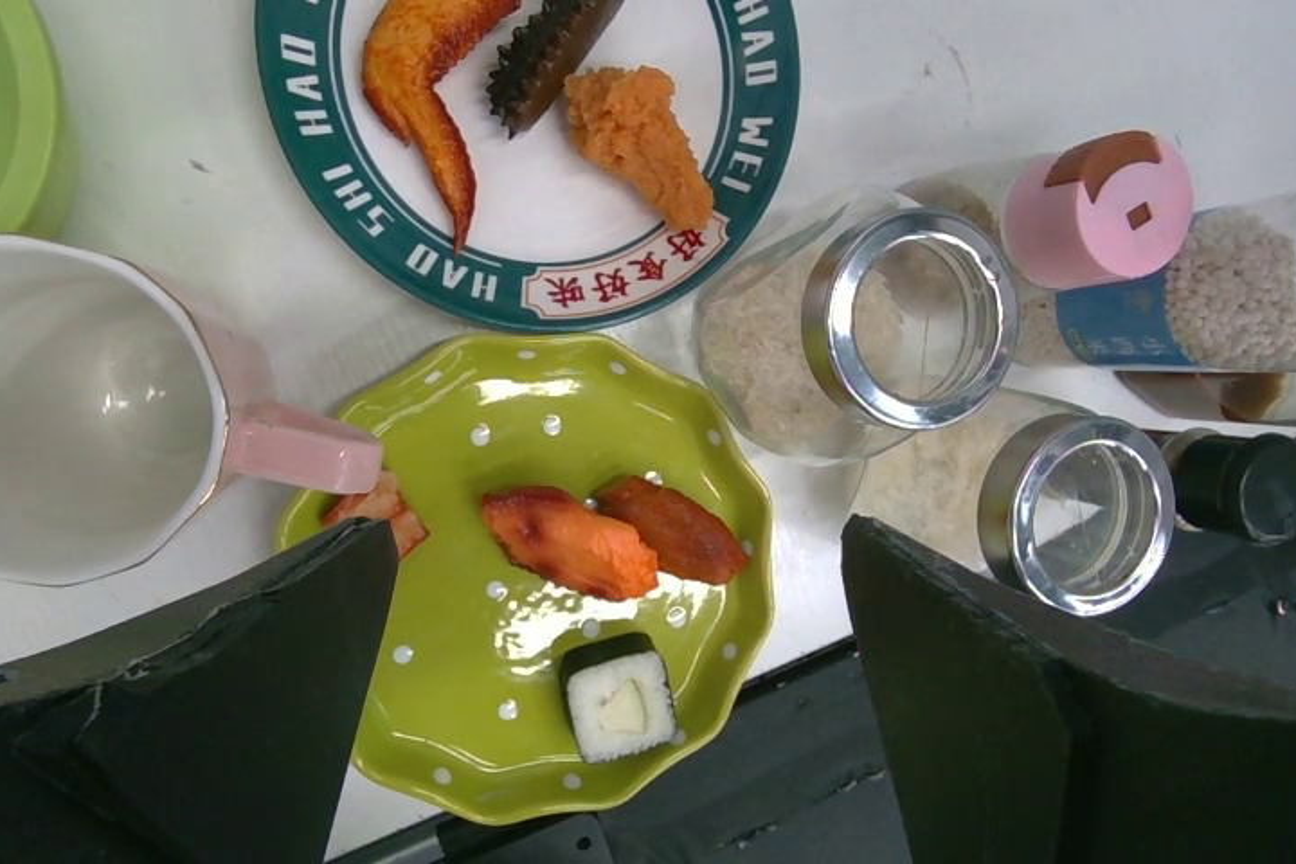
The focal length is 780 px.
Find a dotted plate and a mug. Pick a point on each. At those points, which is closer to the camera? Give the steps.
Dotted plate: pixel (508, 413), depth ≈ 30.9 cm
Mug: pixel (63, 405), depth ≈ 25.8 cm
Compare the depths: 25.8 < 30.9
Closer to the camera: mug
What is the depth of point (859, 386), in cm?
23.6
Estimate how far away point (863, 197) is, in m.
0.262
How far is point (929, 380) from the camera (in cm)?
24.6
